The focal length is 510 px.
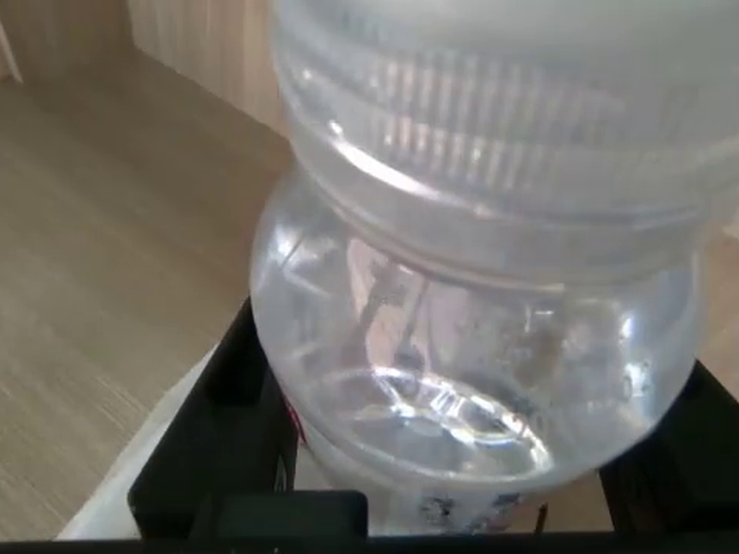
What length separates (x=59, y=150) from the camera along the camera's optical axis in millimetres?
503

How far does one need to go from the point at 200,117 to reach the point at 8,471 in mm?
405

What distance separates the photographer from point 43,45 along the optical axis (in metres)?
0.555

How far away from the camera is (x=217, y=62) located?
22.73 inches

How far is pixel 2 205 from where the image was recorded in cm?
44.5

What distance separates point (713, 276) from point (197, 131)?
20.68 inches

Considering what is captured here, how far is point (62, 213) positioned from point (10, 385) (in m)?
0.171

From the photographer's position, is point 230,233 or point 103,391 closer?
point 103,391

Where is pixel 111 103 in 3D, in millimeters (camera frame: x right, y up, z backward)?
(-290, 195, -565)

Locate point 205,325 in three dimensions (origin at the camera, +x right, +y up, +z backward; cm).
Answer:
(-13.2, -3.9, -40.5)

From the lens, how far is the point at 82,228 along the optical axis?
17.53 inches

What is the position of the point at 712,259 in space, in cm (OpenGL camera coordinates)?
(26.7, 1.4, -37.7)

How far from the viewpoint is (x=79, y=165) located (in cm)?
49.4

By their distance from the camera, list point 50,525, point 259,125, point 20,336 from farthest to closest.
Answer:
1. point 259,125
2. point 20,336
3. point 50,525

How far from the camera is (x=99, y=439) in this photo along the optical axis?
336 millimetres

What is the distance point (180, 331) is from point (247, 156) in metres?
0.233

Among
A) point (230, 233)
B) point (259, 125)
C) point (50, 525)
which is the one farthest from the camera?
point (259, 125)

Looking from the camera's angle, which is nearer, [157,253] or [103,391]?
[103,391]

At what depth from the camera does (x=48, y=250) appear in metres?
0.425

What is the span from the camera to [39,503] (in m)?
0.307

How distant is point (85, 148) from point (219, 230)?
0.175m

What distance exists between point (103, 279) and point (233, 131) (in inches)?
9.42

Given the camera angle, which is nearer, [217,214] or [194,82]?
[217,214]
